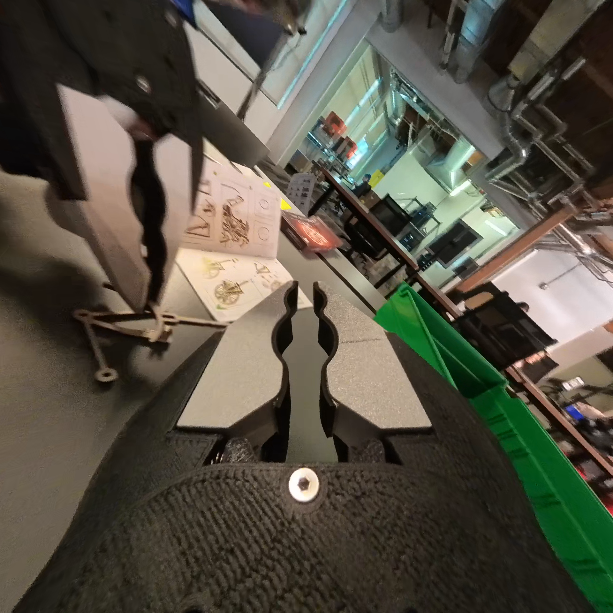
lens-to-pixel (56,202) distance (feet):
0.4
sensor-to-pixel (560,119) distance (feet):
10.9
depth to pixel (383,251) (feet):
10.1
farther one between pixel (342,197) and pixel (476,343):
pixel (342,197)
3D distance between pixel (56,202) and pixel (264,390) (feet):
0.5
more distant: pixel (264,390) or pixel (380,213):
pixel (380,213)
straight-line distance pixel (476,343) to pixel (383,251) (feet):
5.1
